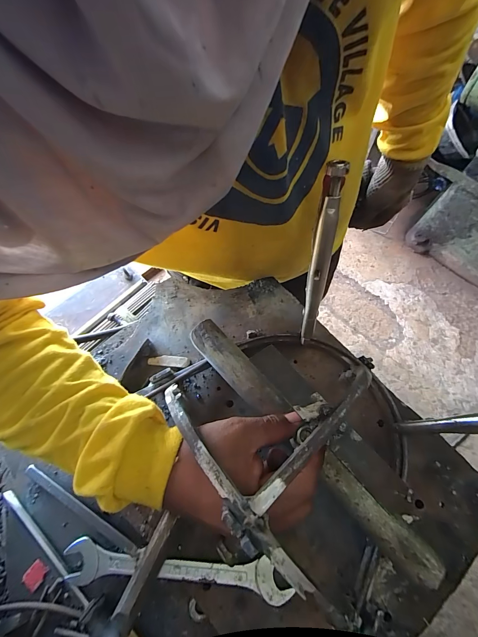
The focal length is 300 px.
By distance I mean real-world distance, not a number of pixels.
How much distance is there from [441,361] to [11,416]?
1.398 meters

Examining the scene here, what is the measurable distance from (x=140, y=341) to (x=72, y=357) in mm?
105

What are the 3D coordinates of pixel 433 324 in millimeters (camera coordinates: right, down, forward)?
(829, 26, 1259)

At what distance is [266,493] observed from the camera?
0.620ft

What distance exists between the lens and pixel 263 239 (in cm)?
28.6

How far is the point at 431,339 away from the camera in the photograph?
48.56 inches

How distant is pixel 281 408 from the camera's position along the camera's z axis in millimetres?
276

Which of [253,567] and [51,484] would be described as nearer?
[253,567]

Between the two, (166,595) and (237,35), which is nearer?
(237,35)

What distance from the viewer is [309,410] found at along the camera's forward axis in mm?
227

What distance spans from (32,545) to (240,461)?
0.257 metres

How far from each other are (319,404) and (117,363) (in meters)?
0.232

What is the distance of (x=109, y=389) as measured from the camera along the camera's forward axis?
24.8 centimetres

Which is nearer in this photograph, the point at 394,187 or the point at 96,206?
the point at 96,206

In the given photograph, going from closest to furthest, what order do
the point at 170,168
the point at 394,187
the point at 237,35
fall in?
the point at 237,35 → the point at 170,168 → the point at 394,187

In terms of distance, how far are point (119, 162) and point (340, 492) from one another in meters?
0.291

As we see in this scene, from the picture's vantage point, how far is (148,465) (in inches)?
8.43

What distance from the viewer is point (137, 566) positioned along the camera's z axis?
0.856 feet

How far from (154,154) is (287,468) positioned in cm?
20.8

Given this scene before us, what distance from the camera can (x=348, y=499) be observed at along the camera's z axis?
0.250m

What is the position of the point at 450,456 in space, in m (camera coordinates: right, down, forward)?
(0.215, 0.141, 0.301)

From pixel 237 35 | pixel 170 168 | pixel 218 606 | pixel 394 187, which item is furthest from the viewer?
pixel 394 187

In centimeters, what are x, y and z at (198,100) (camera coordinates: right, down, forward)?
(-1.8, -9.7, 13.1)
